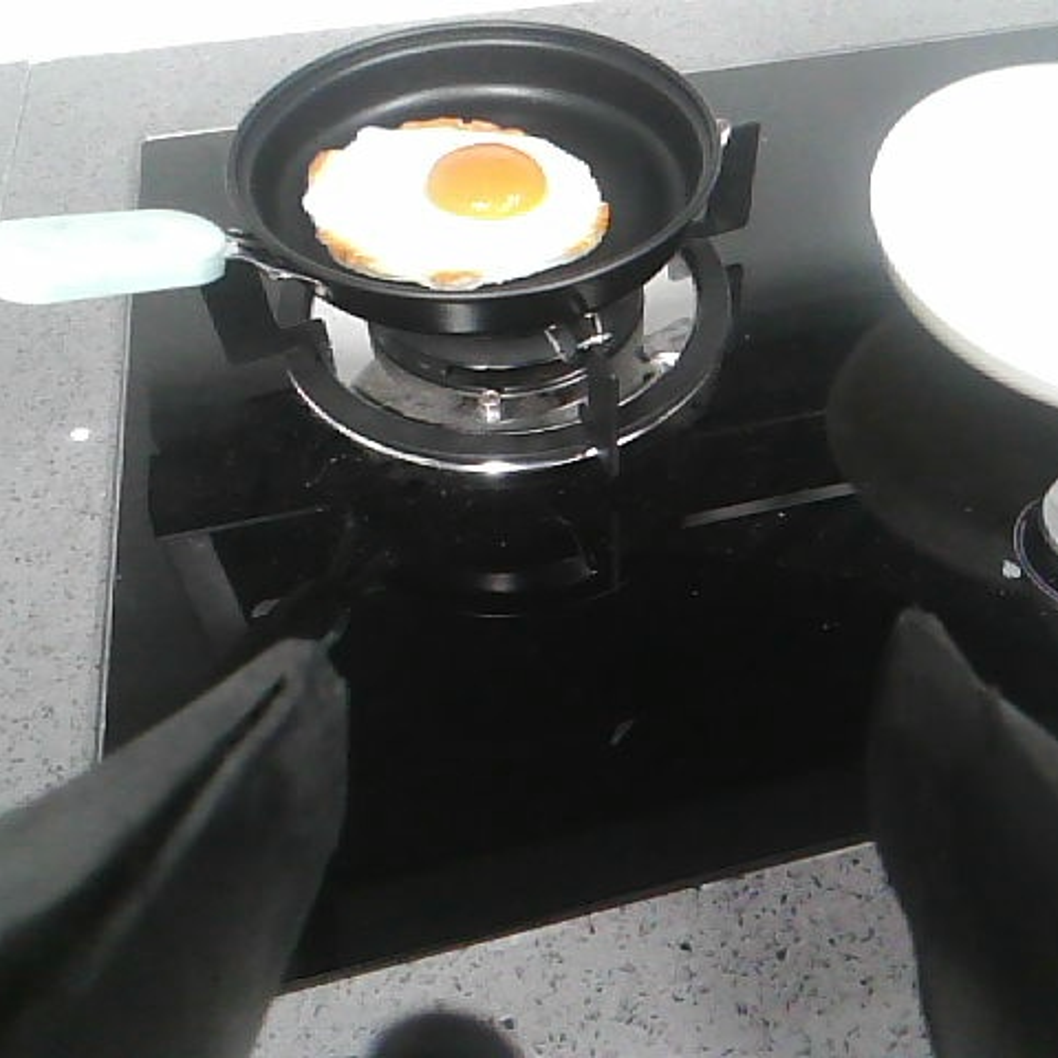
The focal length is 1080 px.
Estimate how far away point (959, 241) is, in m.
0.396
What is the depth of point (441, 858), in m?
0.291
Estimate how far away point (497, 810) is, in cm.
30.0
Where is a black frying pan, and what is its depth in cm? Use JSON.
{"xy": [481, 102], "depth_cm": 42.3}
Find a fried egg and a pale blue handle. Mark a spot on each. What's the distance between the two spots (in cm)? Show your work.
Fried egg: pixel (457, 195), depth ≈ 36.7 cm
Pale blue handle: pixel (93, 252), depth ≈ 28.7 cm
Gap in the image plane ≈ 9.0 cm
Depth gap = 36.7 - 28.7 = 8.0 cm
Total distance = √(gap in the image plane² + depth gap²) = √(9.0² + 8.0²) = 12.0 cm
